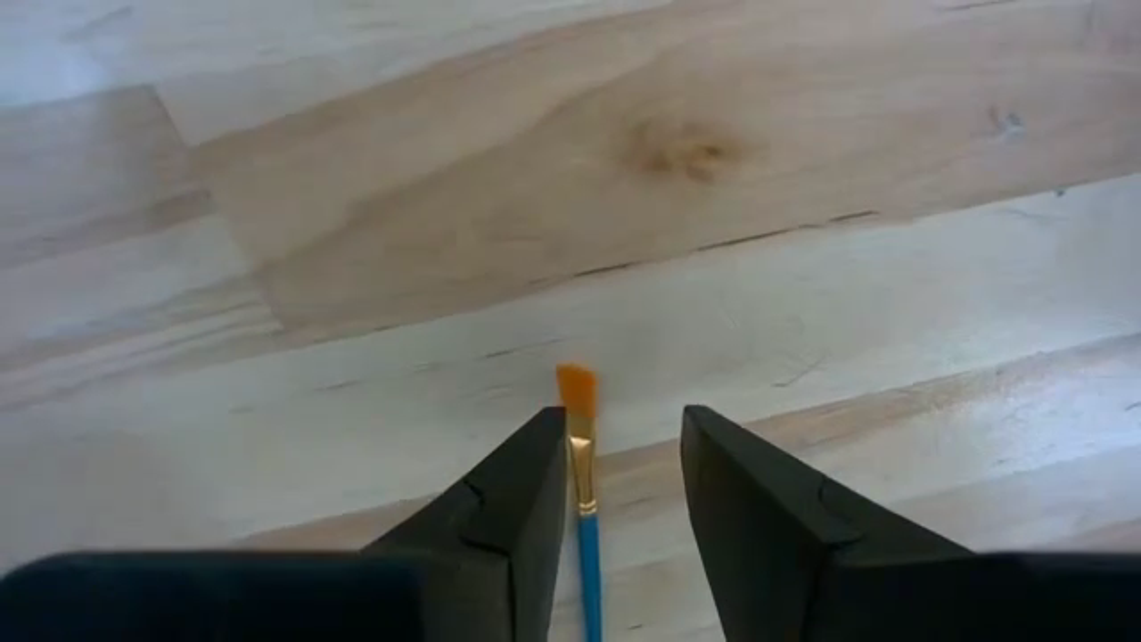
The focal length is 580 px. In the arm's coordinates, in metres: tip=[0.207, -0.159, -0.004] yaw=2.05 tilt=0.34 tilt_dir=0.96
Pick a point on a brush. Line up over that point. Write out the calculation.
Brush: at (576, 377)
Spot straight below the gripper: (617, 390)
Error right in the picture ≈ -0.009 m
Error up in the picture ≈ 0.005 m
Picture right, in the arm's axes = (cos(yaw), sin(yaw)) = (cos(2.05), sin(2.05)) = (-0.461, 0.887)
Picture up, in the arm's axes = (-sin(yaw), cos(yaw)) = (-0.887, -0.461)
Move = error right × picture right + error up × picture up = -0.009 × (-0.461, 0.887) + 0.005 × (-0.887, -0.461) = (0.000, -0.010) m
Goal = tip + move = (0.207, -0.159) + (0.000, -0.010) = (0.207, -0.169) m
Distance to move = √(0.000² + (-0.010)²) = 0.010 m
Lined up to begin with (within 0.02 m)? 0.010 < 0.02, so yes
